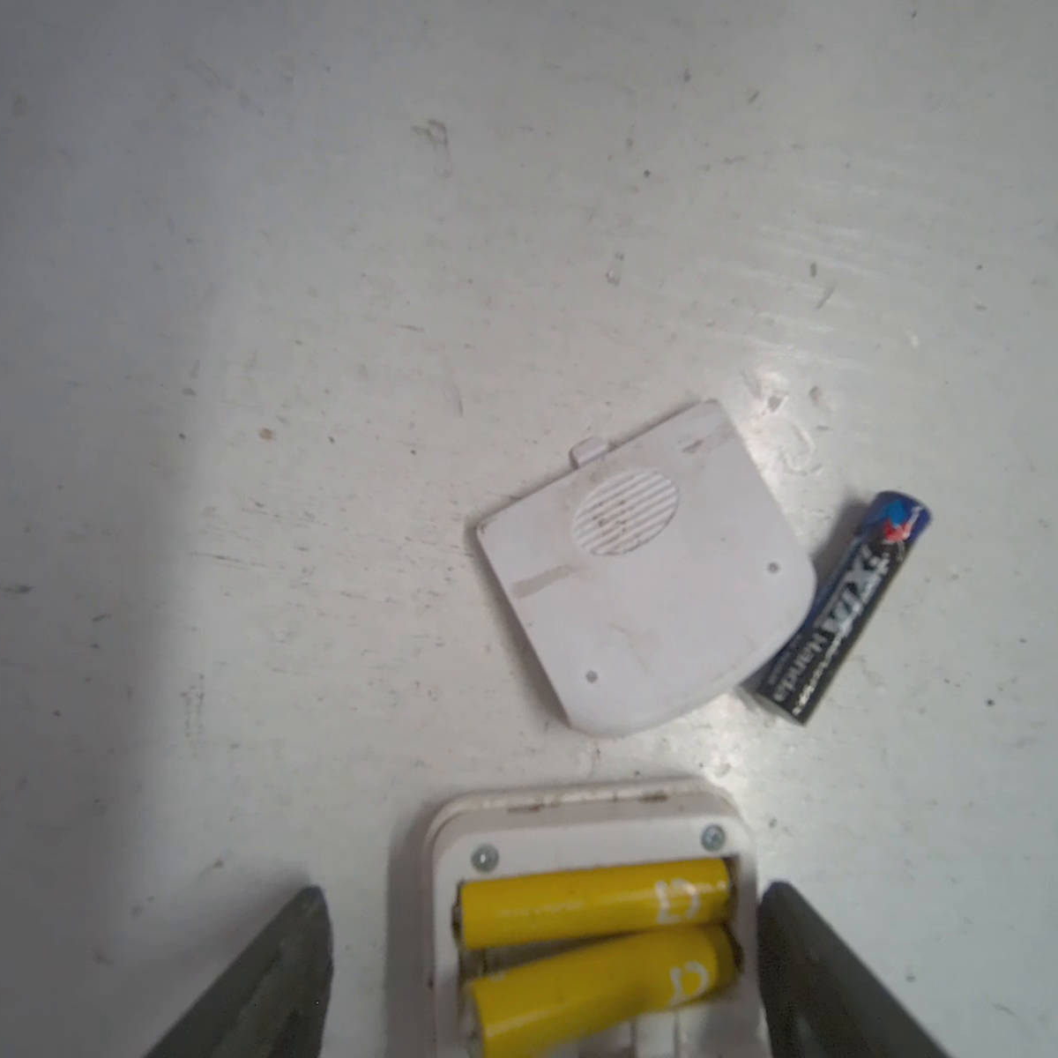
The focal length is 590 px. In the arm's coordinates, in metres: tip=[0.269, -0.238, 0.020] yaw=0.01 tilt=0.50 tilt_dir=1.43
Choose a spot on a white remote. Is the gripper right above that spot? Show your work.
White remote: pixel (591, 821)
Spot straight below the gripper: (521, 916)
Gap right in the image ≈ 0.010 m
Gap up in the image ≈ 0.015 m
Image right, in the arm's axes = (cos(yaw), sin(yaw)) = (cos(0.01), sin(0.01)) = (1.000, 0.010)
Image up, in the arm's axes = (-sin(yaw), cos(yaw)) = (-0.010, 1.000)
Move = gap right * image right + gap up * image up = 0.010 * (1.000, 0.010) + 0.015 * (-0.010, 1.000) = (0.010, 0.015) m
New position = tip + move = (0.269, -0.238) + (0.010, 0.015) = (0.279, -0.223) m
Distance to move = sqrt(0.010^2 + 0.015^2) = 0.018 m
Lined up (within 0.02 m)? 0.018 < 0.02, so yes
